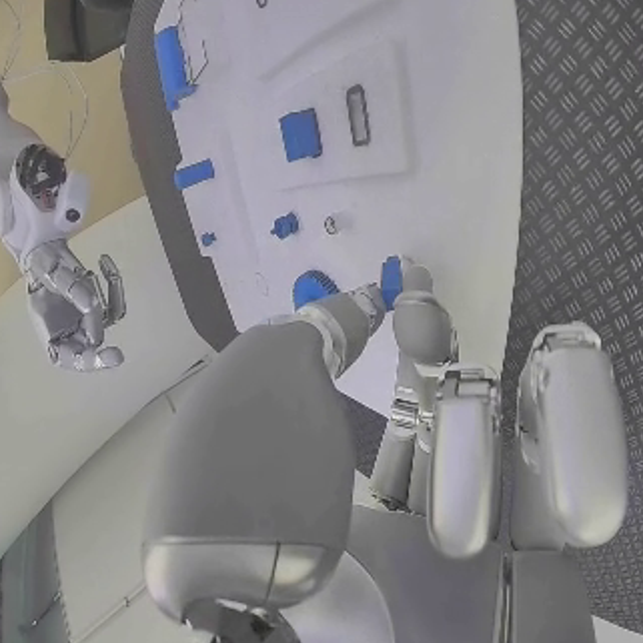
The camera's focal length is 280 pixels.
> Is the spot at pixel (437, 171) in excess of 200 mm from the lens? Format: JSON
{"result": false}
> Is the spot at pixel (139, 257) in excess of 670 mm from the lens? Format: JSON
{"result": true}
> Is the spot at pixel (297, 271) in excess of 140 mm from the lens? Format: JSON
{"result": true}
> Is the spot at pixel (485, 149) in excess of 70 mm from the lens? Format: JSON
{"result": true}
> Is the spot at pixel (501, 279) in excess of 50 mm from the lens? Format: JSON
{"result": true}
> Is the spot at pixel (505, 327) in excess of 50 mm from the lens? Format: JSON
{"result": true}
